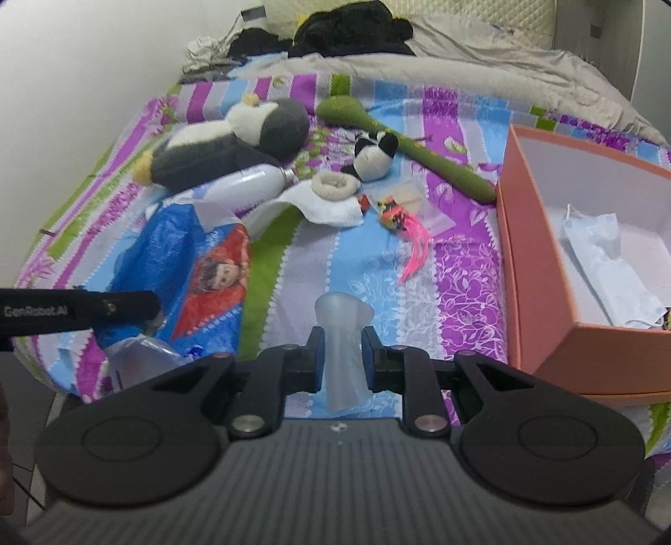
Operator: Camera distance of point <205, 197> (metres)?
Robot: 0.41 metres.
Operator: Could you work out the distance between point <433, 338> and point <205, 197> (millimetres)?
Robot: About 348 millimetres, straight-line.
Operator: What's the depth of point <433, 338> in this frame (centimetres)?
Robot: The camera is 27 centimetres from point <433, 338>.
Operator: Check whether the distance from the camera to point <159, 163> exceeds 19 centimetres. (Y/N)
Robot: Y.
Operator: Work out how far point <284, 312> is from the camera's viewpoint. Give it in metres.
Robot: Depth: 0.31 metres.
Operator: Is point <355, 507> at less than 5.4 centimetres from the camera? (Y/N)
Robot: Y.
